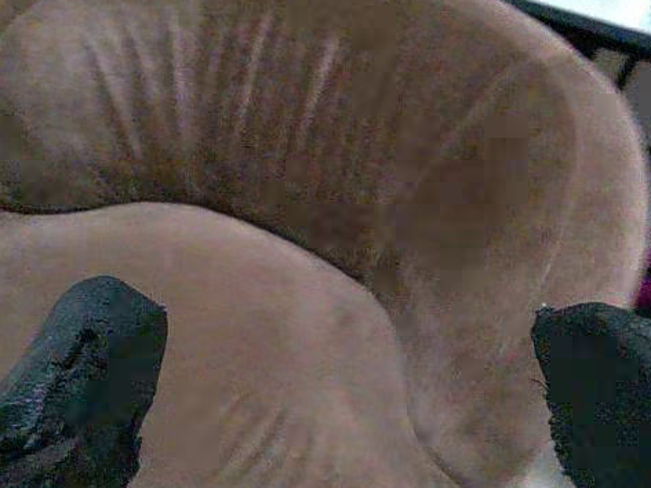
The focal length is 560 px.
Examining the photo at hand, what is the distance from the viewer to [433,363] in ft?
1.816

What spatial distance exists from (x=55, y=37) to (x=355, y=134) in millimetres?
404

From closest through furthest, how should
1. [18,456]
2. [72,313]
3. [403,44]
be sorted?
[18,456]
[72,313]
[403,44]

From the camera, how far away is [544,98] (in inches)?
22.35

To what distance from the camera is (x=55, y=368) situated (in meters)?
0.068

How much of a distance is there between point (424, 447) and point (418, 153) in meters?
0.324

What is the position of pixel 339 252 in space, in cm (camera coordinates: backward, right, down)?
(-76.0, 1.9, 1.3)

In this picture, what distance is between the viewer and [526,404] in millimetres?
460

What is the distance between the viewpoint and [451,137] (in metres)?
0.625

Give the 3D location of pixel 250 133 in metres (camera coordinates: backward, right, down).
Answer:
(-0.764, -0.104, -0.151)

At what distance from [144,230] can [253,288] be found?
18.5 cm

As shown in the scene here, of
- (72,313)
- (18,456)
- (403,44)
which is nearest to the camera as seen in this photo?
(18,456)

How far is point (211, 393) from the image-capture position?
21.45 inches

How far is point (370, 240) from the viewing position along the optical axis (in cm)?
72.1

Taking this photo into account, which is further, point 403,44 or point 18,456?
point 403,44

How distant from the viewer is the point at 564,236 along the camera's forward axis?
480mm

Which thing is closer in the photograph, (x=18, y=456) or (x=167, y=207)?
(x=18, y=456)

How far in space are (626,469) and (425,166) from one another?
58.7 cm

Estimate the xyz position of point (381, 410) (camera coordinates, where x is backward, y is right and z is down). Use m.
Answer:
(-0.588, 0.059, 0.177)

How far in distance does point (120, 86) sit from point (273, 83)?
21.0 cm

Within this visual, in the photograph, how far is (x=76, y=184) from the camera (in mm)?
779

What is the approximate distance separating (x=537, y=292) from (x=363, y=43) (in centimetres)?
38.8

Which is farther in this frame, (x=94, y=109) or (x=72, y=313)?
(x=94, y=109)
